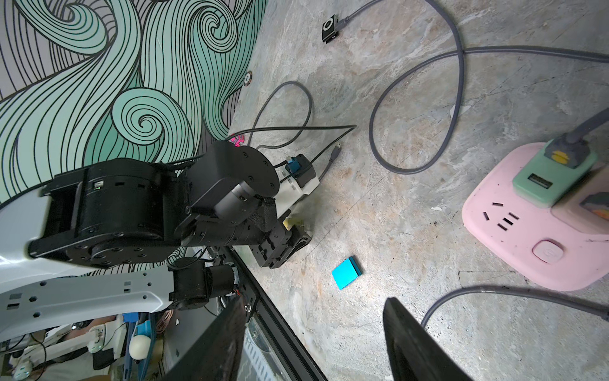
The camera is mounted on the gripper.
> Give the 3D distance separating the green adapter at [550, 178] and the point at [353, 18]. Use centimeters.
37.2 centimeters
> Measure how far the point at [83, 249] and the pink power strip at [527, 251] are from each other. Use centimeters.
35.6 centimeters
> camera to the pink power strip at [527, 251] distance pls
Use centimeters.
18.2 centimeters
